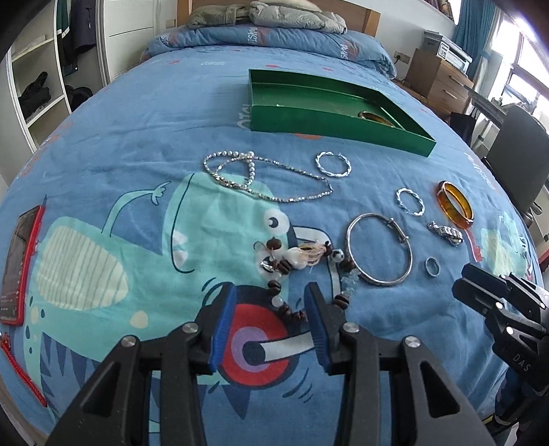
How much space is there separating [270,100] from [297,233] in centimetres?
25.3

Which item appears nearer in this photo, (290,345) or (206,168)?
(290,345)

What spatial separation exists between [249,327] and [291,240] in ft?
0.237

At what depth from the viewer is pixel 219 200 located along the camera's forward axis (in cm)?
17.5

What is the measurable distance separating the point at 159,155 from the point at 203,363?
0.699 ft

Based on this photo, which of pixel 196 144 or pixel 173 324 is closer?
pixel 173 324

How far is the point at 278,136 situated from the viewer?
0.238 meters

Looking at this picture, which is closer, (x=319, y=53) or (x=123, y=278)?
(x=123, y=278)

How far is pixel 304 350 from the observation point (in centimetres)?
12.0

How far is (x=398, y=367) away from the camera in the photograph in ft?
0.193

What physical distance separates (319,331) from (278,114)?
224 mm

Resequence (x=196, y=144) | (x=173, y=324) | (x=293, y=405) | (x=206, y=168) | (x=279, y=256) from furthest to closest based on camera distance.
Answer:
(x=196, y=144) > (x=206, y=168) > (x=279, y=256) > (x=173, y=324) > (x=293, y=405)

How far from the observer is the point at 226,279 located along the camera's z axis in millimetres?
141

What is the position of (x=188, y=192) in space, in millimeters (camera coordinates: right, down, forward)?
(-76, -27, 176)

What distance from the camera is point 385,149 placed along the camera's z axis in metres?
0.260

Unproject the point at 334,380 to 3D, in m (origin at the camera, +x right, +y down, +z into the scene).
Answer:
(0.040, 0.103, 0.108)

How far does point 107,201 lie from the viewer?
0.536ft

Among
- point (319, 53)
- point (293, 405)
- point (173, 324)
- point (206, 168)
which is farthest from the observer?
point (319, 53)

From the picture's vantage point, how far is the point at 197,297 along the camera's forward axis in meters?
0.132

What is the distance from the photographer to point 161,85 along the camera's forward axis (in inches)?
14.19

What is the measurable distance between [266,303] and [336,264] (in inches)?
2.41

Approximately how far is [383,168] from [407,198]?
47mm

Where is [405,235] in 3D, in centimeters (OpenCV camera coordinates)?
(12.6, 1.1, 17.8)
